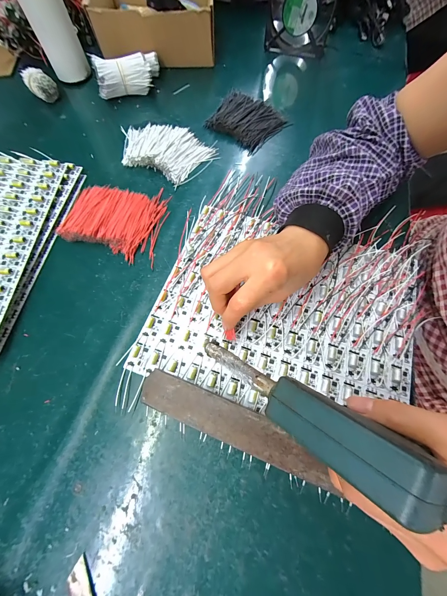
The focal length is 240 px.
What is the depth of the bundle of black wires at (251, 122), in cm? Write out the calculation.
Edge pixels: (224, 98), (278, 132)
Real size ≈ 11.0 cm
Apparent size = sqrt((278 - 224)^2 + (132 - 98)^2) = 64 px
Distance = focal length * real size / apparent size = 240 * 11.0 / 64 = 41.2 cm
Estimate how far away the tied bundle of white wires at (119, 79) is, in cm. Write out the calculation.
Edge pixels: (92, 68), (159, 65)
Real size ≈ 12.2 cm
Apparent size = sqrt((159 - 92)^2 + (68 - 65)^2) = 67 px
Distance = focal length * real size / apparent size = 240 * 12.2 / 67 = 43.7 cm
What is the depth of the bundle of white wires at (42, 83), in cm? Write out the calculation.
Edge pixels: (24, 68), (57, 100)
Real size ≈ 8.2 cm
Apparent size = sqrt((57 - 24)^2 + (100 - 68)^2) = 46 px
Distance = focal length * real size / apparent size = 240 * 8.2 / 46 = 42.8 cm
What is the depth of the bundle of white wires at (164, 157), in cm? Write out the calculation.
Edge pixels: (121, 128), (203, 163)
Real size ≈ 14.4 cm
Apparent size = sqrt((203 - 121)^2 + (163 - 128)^2) = 89 px
Distance = focal length * real size / apparent size = 240 * 14.4 / 89 = 38.8 cm
